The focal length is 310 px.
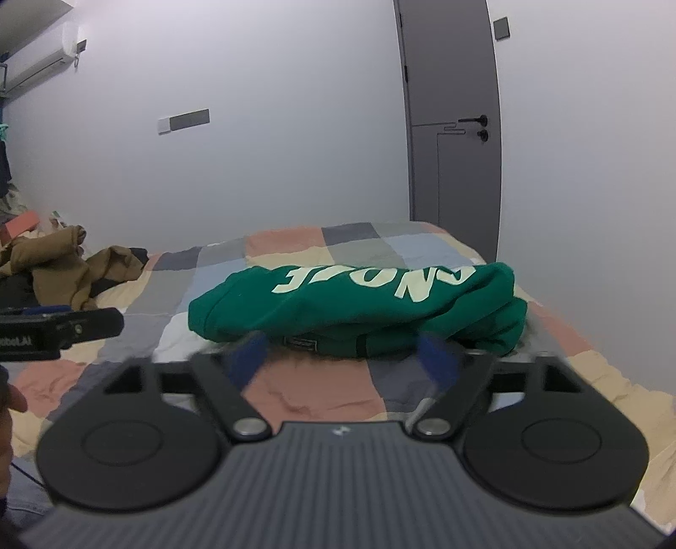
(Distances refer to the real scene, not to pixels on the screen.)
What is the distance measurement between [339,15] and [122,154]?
1.696 m

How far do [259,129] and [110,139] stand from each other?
105.1 centimetres

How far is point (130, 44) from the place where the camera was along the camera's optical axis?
133.5cm

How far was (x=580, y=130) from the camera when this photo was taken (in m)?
0.704

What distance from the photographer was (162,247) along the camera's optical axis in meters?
1.890

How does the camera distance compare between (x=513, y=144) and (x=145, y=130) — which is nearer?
(x=513, y=144)

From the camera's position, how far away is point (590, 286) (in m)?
0.774

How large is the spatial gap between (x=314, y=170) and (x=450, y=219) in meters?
0.902

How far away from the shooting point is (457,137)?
143.6 cm

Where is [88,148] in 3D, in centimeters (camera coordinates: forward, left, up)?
(150.4, 172.1, 78.3)

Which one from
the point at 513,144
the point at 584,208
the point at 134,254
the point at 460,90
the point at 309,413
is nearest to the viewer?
the point at 309,413

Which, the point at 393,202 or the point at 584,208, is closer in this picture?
the point at 584,208

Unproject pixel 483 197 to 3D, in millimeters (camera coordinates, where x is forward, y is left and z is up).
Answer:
(1332, -651, 309)

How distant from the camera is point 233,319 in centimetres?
42.3

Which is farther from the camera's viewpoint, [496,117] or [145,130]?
[145,130]

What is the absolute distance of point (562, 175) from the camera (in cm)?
83.6

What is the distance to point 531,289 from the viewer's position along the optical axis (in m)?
1.074

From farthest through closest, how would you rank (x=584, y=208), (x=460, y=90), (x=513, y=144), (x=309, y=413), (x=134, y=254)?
1. (x=460, y=90)
2. (x=513, y=144)
3. (x=134, y=254)
4. (x=584, y=208)
5. (x=309, y=413)

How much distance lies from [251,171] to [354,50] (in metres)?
1.052

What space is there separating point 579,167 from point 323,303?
91.9 centimetres

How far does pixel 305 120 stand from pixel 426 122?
0.750 meters

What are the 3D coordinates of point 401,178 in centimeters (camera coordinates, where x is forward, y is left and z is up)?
(208.2, -40.7, 58.3)

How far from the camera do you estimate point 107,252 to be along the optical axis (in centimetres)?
80.1
